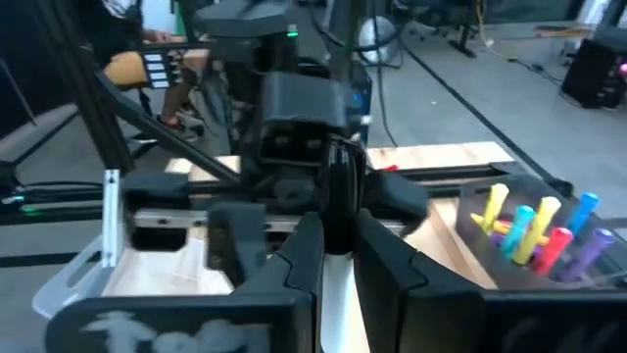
Give the depth of the point at (x=528, y=79) relative to the camera. Round it. Write numbers in words. Three hundred thirty-five centimetres.
need distance the point at (x=145, y=43) to the point at (x=222, y=237)
Round it. Write numbers in words. One hundred sixty-three centimetres.
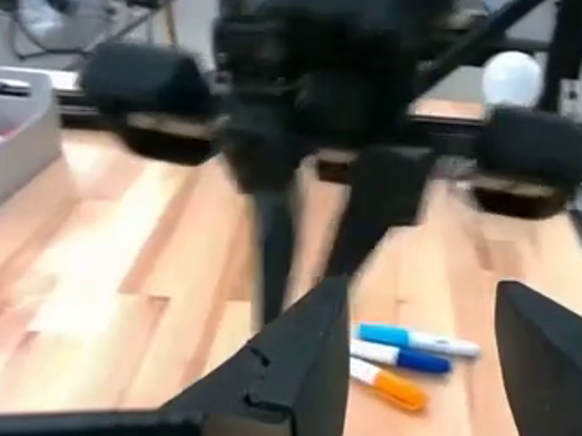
Give the depth of the point at (x=28, y=244) relative to the camera. Round it. Write numbers in words. Fifty-one centimetres.
need distance the point at (x=4, y=126) to the point at (x=445, y=157)
Round it. Write numbers in words. Sixty centimetres.
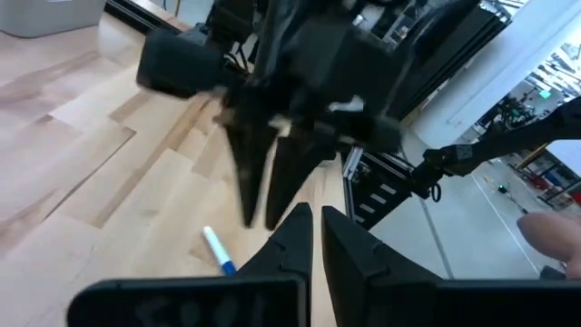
Give the depth of the point at (x=291, y=174) relative to the camera. Round it. Write numbers in words. Twenty centimetres.
need distance the point at (x=305, y=146) to the point at (x=251, y=14)
Round it. Write numbers in words. Forty-six centimetres.
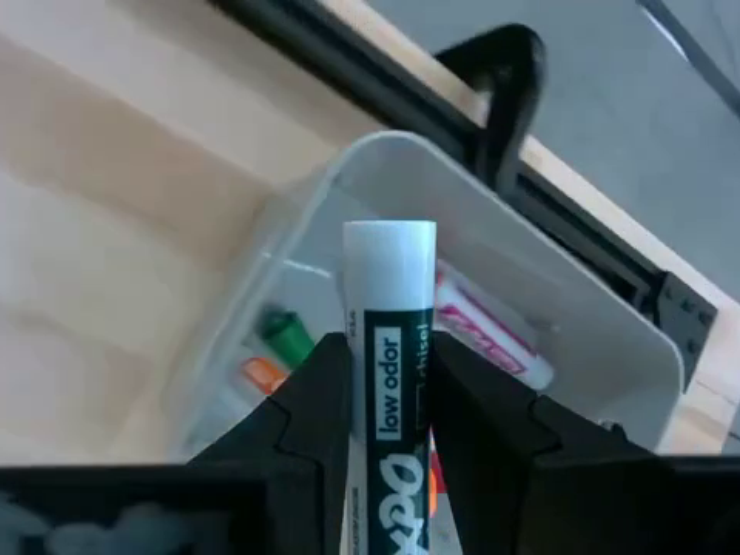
Give the depth of the point at (x=512, y=324) relative to the camera. Round it. Write numbers in words. Twenty-seven centimetres.
need distance the point at (x=581, y=261) to the point at (x=247, y=403)
Round it. Write numbers in words. Twenty centimetres.
